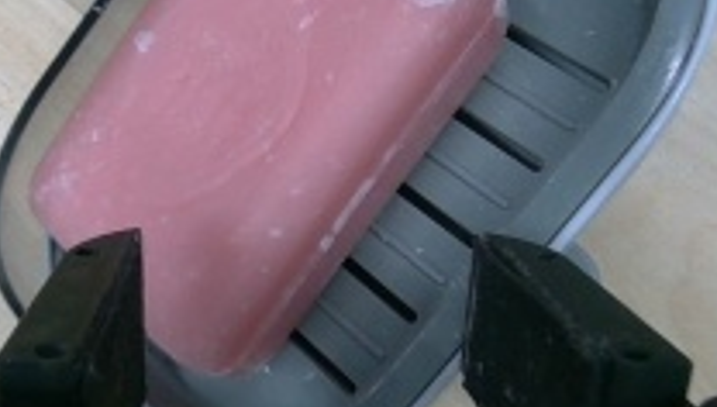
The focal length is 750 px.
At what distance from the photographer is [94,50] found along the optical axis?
0.174 meters

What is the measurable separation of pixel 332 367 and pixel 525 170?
52 mm

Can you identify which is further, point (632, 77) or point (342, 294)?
point (342, 294)

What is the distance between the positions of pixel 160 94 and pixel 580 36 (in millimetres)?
80

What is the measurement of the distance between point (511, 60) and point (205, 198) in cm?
6.4

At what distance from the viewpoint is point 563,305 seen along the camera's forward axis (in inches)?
3.24

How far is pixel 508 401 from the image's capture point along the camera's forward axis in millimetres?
91

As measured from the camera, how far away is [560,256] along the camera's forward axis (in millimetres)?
95

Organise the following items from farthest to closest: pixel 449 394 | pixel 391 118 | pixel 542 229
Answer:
pixel 449 394, pixel 391 118, pixel 542 229

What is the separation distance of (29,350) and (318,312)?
87 millimetres

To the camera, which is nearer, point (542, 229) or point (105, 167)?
point (542, 229)

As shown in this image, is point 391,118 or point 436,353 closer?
point 436,353

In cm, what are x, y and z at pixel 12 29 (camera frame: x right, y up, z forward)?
(-8.3, 4.2, 17.2)

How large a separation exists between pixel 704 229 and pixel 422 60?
9.0 centimetres

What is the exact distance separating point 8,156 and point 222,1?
72mm

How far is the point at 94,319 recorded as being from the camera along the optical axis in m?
0.074

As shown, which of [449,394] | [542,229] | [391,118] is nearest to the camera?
[542,229]

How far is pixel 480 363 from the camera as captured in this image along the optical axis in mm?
99

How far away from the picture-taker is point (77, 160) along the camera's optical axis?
14.7cm

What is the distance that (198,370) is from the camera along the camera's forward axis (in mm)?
141

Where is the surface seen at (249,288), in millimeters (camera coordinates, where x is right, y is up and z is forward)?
(-20, -16, 138)

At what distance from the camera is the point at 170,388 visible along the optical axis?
0.142m

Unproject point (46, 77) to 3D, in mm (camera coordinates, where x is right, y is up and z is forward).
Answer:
(-75, 31, 174)
